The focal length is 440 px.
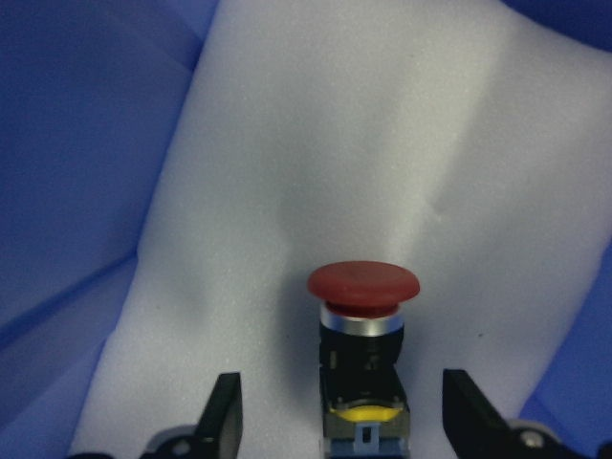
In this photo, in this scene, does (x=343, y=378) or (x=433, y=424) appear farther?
(x=433, y=424)

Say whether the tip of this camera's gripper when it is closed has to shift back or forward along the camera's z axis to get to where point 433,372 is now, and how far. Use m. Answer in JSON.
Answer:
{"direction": "forward", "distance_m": 0.035}

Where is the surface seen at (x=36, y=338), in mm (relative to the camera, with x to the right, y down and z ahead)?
(-78, 32, 124)

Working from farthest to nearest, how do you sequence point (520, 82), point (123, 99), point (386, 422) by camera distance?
point (520, 82) > point (386, 422) > point (123, 99)

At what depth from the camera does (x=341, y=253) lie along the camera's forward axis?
186 millimetres

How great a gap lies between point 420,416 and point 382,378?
57 mm

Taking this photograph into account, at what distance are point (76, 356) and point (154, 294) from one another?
3.8 cm

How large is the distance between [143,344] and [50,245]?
0.086 meters

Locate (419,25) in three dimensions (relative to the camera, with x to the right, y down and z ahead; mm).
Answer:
(42, -78, 171)

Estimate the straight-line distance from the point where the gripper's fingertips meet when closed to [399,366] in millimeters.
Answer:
44

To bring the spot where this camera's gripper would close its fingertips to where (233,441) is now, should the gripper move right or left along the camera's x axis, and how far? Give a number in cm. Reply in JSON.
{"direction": "left", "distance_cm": 3.5}

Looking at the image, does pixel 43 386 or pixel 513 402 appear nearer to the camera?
pixel 43 386

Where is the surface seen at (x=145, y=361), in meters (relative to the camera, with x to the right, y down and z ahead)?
(-0.072, 0.059, 0.191)

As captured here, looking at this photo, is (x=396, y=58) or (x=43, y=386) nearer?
(x=43, y=386)

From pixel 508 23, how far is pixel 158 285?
17.6 centimetres

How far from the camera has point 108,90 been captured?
0.383 ft

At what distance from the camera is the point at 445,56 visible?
17.3 centimetres

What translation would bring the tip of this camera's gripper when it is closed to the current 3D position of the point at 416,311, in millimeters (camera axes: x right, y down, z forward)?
(34, -24, 31)

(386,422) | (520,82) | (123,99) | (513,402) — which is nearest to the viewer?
(123,99)

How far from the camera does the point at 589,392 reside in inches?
6.76

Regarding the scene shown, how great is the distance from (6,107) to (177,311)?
0.120 m

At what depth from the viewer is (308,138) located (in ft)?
0.581

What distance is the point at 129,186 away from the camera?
0.153m

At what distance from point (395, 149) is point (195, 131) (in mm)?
80

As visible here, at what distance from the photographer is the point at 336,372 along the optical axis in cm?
15.8

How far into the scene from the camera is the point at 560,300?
0.190 m

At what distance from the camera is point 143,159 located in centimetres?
15.6
